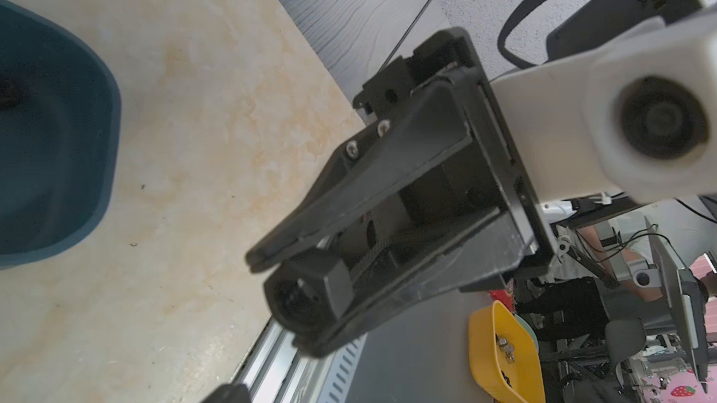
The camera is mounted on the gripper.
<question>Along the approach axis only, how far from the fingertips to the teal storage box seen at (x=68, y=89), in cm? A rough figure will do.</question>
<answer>21</answer>
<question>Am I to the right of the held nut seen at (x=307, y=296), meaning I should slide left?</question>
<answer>Yes.</answer>
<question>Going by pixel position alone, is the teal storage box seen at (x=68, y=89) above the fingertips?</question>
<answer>Yes.</answer>
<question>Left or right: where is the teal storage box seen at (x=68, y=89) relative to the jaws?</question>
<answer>left</answer>
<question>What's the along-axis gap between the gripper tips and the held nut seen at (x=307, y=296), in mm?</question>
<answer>8</answer>
